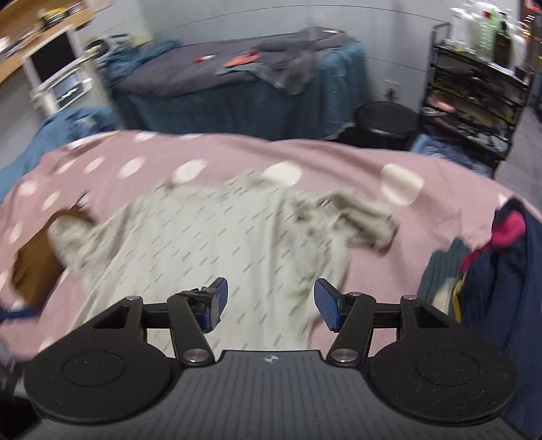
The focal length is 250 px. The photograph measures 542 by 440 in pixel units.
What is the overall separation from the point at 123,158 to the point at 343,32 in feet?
3.445

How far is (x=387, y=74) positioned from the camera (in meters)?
1.075

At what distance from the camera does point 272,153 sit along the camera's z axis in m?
0.456

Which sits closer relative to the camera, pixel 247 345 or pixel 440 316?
pixel 440 316

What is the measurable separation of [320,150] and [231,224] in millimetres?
203

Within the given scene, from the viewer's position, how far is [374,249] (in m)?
0.285

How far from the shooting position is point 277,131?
3.137 feet

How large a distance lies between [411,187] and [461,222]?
89 mm

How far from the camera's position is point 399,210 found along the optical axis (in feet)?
0.995

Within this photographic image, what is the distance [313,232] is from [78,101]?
143.2cm

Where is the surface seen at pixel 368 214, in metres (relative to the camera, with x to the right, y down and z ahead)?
(0.114, -0.006, 0.283)

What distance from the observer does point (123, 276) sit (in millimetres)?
357

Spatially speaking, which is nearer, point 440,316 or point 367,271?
point 440,316

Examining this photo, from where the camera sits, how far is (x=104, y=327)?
0.065m

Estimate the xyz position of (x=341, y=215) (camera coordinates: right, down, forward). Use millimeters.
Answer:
(85, -5, 300)

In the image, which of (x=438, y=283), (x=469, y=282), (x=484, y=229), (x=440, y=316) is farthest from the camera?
(x=484, y=229)

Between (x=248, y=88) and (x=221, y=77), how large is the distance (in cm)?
13.5

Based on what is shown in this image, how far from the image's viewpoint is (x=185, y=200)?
1.436ft

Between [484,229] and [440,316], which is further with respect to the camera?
[484,229]

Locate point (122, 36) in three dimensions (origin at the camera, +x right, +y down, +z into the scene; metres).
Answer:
(-1.437, -1.762, 1.596)

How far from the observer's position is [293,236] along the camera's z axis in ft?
1.078

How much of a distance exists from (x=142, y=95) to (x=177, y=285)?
1455 mm

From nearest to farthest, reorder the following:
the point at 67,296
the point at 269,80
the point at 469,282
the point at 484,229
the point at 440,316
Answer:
the point at 440,316 < the point at 469,282 < the point at 484,229 < the point at 67,296 < the point at 269,80
